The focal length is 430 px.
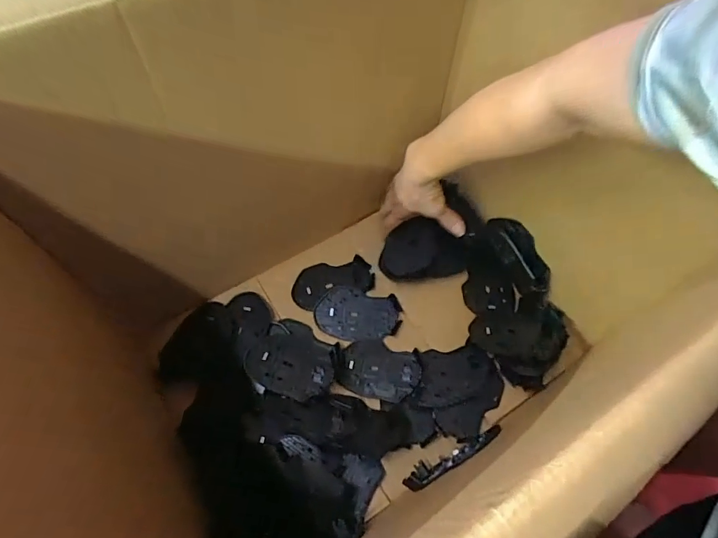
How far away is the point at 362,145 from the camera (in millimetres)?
689

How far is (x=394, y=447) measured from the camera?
19.72 inches

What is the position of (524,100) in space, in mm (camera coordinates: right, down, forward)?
(126, -130, 330)

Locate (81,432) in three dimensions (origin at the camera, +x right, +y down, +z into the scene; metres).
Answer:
(-0.289, 0.170, 0.449)

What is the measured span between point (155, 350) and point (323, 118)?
401 mm

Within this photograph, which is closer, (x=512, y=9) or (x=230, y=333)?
(x=512, y=9)

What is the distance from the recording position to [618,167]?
40.4cm

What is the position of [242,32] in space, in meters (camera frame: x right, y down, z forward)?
(-0.138, -0.280, 0.511)

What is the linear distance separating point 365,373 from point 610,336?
29.6 centimetres

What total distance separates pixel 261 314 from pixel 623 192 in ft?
1.458

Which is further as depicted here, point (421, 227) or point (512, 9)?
point (421, 227)

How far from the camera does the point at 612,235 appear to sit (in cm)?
45.7

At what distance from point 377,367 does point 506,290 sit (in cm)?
21.6

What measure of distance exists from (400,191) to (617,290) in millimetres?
268

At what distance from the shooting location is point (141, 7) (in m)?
0.296

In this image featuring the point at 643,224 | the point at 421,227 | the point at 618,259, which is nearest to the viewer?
the point at 643,224

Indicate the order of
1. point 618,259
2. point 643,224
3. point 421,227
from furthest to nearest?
point 421,227 > point 618,259 > point 643,224

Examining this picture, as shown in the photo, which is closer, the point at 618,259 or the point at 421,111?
the point at 618,259

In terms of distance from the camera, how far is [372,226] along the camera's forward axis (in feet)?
2.140

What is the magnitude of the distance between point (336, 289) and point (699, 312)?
408 mm

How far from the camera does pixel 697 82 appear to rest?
0.669ft

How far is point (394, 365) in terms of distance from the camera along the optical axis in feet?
1.831

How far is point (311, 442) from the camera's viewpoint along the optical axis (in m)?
0.481
